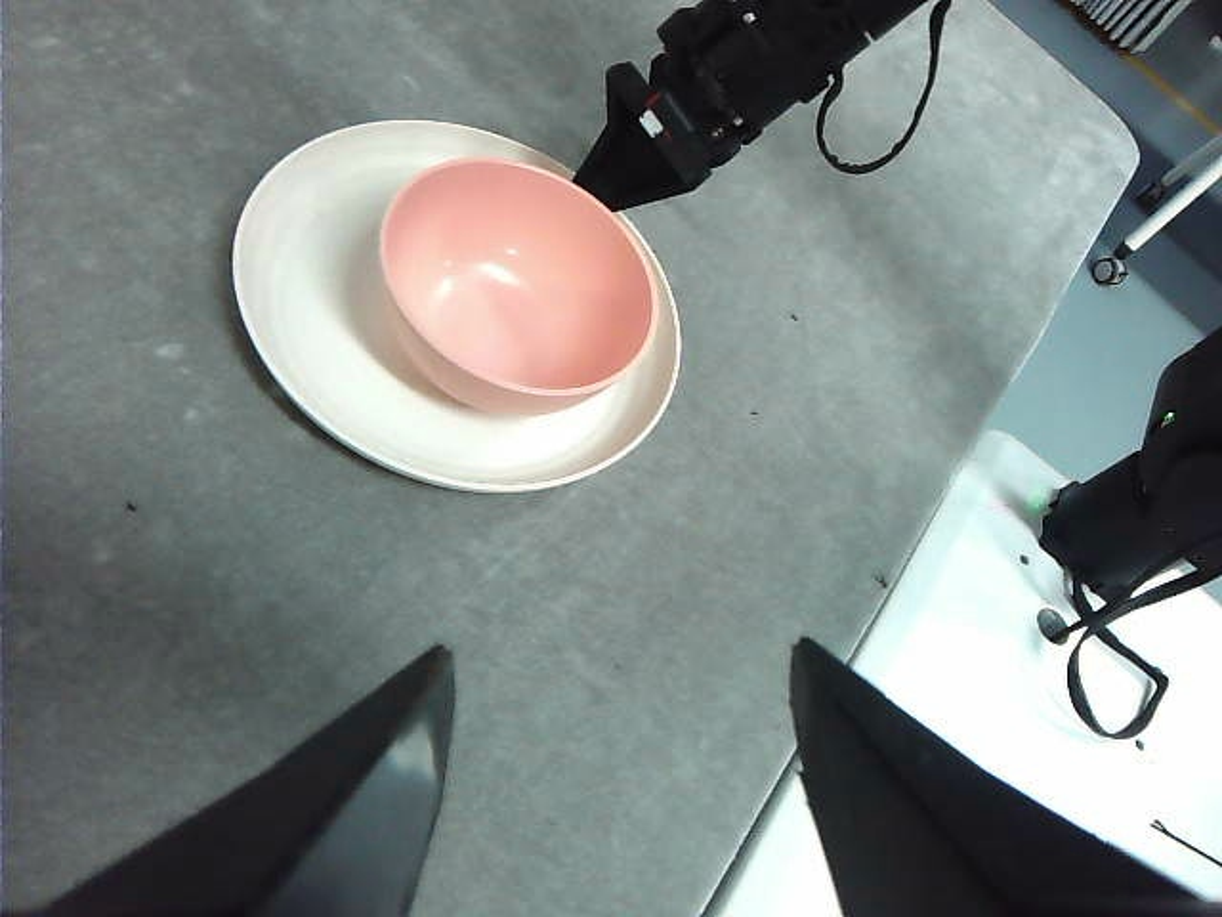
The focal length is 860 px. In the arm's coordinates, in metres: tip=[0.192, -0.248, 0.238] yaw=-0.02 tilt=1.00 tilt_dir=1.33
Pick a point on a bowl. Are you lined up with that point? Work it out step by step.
Bowl: pixel (514, 283)
Going straight down, the gripper lands at: (419, 896)
Offset right in the image ~ 0.007 m
Offset up in the image ~ 0.265 m
Image right, in the arm's axes = (cos(yaw), sin(yaw)) = (cos(-0.02), sin(-0.02)) = (1.000, -0.020)
Image up, in the arm's axes = (-sin(yaw), cos(yaw)) = (0.020, 1.000)
Move = offset right * image right + offset up * image up = 0.007 * (1.000, -0.020) + 0.265 * (0.020, 1.000) = (0.012, 0.265) m
New position = tip + move = (0.192, -0.248) + (0.012, 0.265) = (0.204, 0.017) m
Distance to move = sqrt(0.012**2 + 0.265**2) = 0.265 m
Lined up (within 0.02 m)? 0.265 >= 0.02, so no
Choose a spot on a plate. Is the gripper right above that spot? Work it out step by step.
Plate: pixel (308, 287)
Going straight down, the gripper lands at: (419, 896)
Offset right in the image ~ -0.082 m
Offset up in the image ~ 0.230 m
Image right, in the arm's axes = (cos(yaw), sin(yaw)) = (cos(-0.02), sin(-0.02)) = (1.000, -0.020)
Image up, in the arm's axes = (-sin(yaw), cos(yaw)) = (0.020, 1.000)
Move = offset right * image right + offset up * image up = -0.082 * (1.000, -0.020) + 0.230 * (0.020, 1.000) = (-0.077, 0.232) m
New position = tip + move = (0.192, -0.248) + (-0.077, 0.232) = (0.115, -0.016) m
Distance to move = sqrt((-0.077)**2 + 0.232**2) = 0.244 m
Lined up (within 0.02 m)? 0.244 >= 0.02, so no
